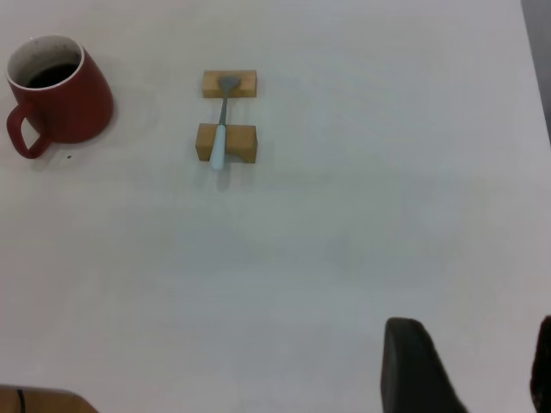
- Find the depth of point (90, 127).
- ~22.2 in.
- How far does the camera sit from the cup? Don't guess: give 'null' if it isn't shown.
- ~20.3 in.
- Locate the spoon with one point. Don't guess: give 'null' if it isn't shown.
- (219, 129)
